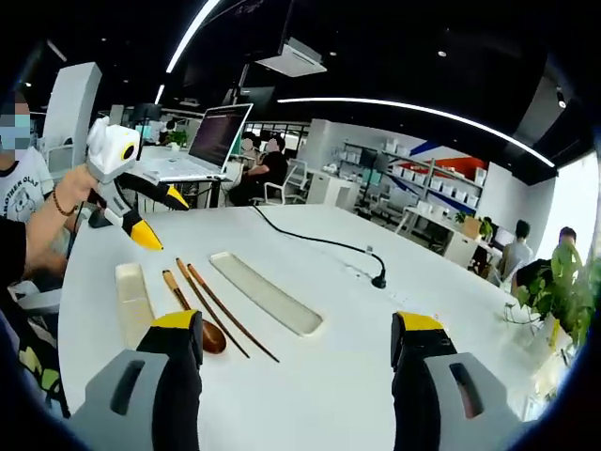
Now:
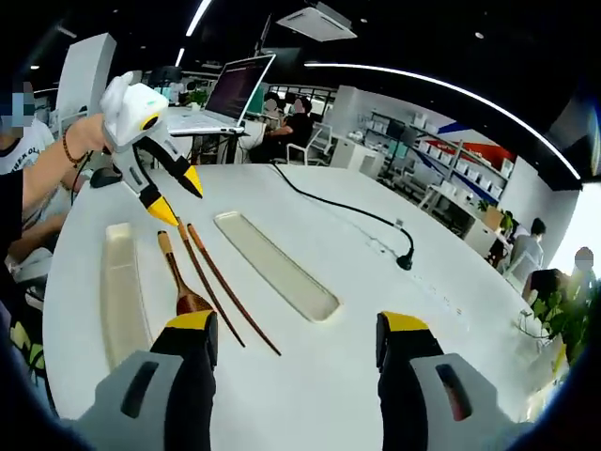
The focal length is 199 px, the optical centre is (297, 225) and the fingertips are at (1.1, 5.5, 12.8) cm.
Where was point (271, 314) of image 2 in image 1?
[267, 331]
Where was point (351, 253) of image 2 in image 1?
[329, 279]
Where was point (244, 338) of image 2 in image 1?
[248, 351]
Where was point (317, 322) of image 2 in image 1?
[305, 336]
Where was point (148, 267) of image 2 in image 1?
[159, 301]
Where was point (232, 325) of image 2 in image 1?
[236, 341]
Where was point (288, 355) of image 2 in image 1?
[284, 363]
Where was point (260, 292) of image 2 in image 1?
[256, 315]
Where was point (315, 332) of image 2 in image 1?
[304, 343]
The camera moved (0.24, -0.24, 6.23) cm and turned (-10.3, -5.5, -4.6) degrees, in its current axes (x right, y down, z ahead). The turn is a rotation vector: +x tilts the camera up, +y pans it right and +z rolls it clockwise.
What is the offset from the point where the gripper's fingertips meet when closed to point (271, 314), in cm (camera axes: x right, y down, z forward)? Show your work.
Match in image 1: (267, 331)
Lens distortion: too large to triangulate
Depth by eye ≈ 20.7 cm
Right of the camera ≈ -2.9 cm
Down from the camera ≈ 9.9 cm
From the fingertips = (right, down, depth) − fingertips = (-2.9, 9.9, 20.7) − (1.1, 5.5, 12.8) = (-4.0, 4.4, 7.9) cm
Between the fingers? no
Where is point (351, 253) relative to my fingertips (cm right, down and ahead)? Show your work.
Match in image 1: (329, 279)
Lens distortion: small
Corrected for the turn = (329, 279) rotated by (10.3, 5.5, 4.6) degrees = (345, 246)
Shift in y = 246 − 253 = -7 px, too small to triangulate
Depth by eye ≈ 35.2 cm
Right of the camera ≈ 9.9 cm
Down from the camera ≈ 5.0 cm
From the fingertips = (right, down, depth) − fingertips = (9.9, 5.0, 35.2) − (1.1, 5.5, 12.8) = (8.8, -0.5, 22.4) cm
Between the fingers? no
